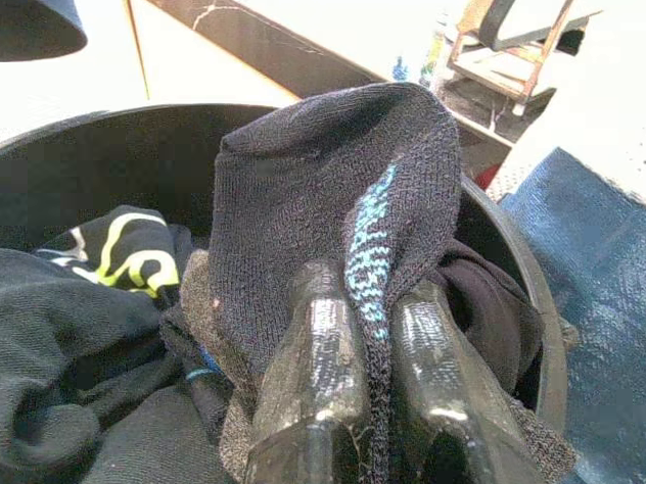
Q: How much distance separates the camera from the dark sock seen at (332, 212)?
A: 5.0 in.
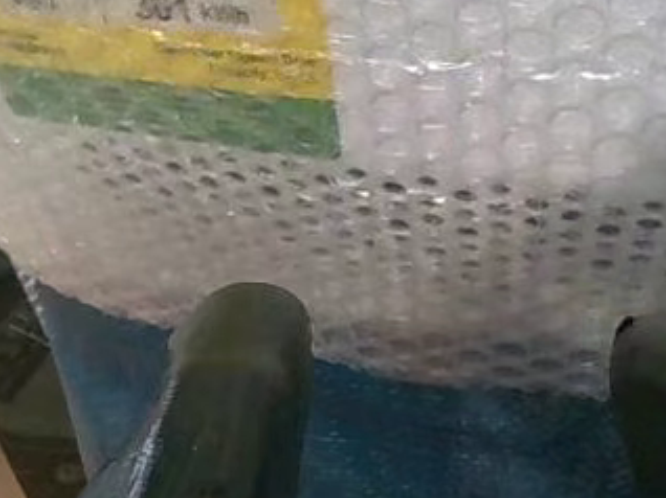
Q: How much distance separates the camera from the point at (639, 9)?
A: 5.2 in.
